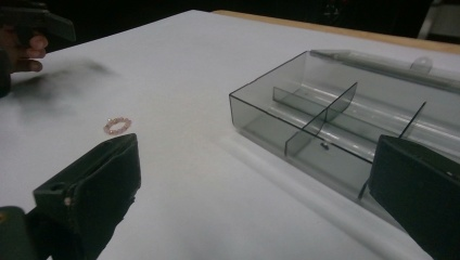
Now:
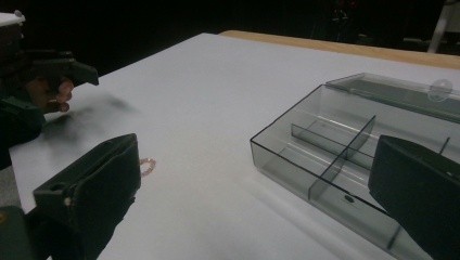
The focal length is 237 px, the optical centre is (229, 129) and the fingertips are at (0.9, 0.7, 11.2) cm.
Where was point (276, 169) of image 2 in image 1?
[255, 130]
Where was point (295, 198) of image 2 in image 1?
[272, 156]
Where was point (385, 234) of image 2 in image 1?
[356, 187]
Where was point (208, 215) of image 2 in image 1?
[182, 170]
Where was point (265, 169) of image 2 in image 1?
[244, 129]
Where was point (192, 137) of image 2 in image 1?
[172, 100]
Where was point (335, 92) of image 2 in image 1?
[320, 59]
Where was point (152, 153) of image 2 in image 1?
[128, 113]
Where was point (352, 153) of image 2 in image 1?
[332, 115]
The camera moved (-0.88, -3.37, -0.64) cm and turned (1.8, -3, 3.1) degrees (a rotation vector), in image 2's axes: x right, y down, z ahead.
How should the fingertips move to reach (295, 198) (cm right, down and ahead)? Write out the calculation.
Same point in image 1: (272, 156)
Lens distortion: small
With the camera's turn undone = (272, 156) rotated by (-1.8, 3, -3.1) degrees = (287, 161)
Disparity in y = 161 - 198 = -37 px
Pixels from centre = 161 - 129 = 32 px
Depth = (focal length * move down - pixels from centre * move ahead) / disparity = (237 * (-3.37) - 32 * (-0.64)) / (-37) = (-798.69 - (-20.48)) / (-37) = -778.21 / (-37) = 21.0 cm
Right of the camera = (x - centre x) * depth / focal length = (295 - 229) * 21.0 / 237 = 5.8 cm
Down from the camera = (y - centre y) * depth / focal length = (198 - 129) * 21.0 / 237 = 6.1 cm
Offset = (right, down, depth) - fingertips = (5.8, 6.1, 21.0) - (0.9, 0.7, 11.2) = (4.9, 5.4, 9.8) cm
Between the fingers? no
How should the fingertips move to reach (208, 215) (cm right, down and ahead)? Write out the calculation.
Same point in image 1: (182, 170)
Lens distortion: small
With the camera's turn undone = (182, 170) rotated by (-1.8, 3, -3.1) degrees = (197, 179)
Disparity in y = 179 - 215 = -36 px
Pixels from centre = 179 - 129 = 50 px
Depth = (focal length * move down - pixels from centre * move ahead) / disparity = (237 * (-3.37) - 50 * (-0.64)) / (-36) = (-798.69 - (-32)) / (-36) = -766.69 / (-36) = 21.3 cm
Right of the camera = (x - centre x) * depth / focal length = (208 - 229) * 21.3 / 237 = -1.9 cm
Down from the camera = (y - centre y) * depth / focal length = (215 - 129) * 21.3 / 237 = 7.7 cm
Offset = (right, down, depth) - fingertips = (-1.9, 7.7, 21.3) - (0.9, 0.7, 11.2) = (-2.8, 7.0, 10.1) cm
Between the fingers? no
